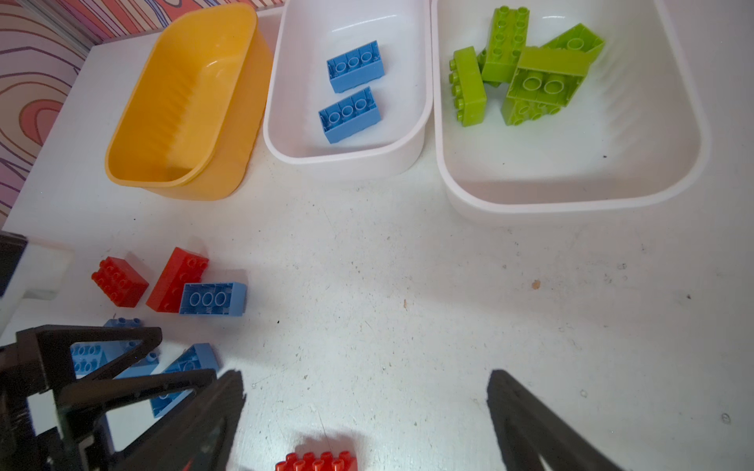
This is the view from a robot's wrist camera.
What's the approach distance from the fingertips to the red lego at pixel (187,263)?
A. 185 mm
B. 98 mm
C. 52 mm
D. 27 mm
A.
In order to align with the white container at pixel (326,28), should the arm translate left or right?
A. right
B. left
B.
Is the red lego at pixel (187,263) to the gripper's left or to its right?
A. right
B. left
B.
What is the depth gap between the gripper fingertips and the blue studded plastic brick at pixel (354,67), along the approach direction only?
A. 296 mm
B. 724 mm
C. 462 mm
A.
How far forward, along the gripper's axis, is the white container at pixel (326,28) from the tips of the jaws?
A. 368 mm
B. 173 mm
A.
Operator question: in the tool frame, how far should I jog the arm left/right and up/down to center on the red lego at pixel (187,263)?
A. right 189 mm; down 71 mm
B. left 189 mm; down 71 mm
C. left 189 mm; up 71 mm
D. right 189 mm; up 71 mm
B.
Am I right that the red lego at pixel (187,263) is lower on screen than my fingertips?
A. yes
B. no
B.
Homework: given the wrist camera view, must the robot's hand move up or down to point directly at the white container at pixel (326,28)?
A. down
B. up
B.
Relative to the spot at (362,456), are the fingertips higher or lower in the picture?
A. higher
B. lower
A.
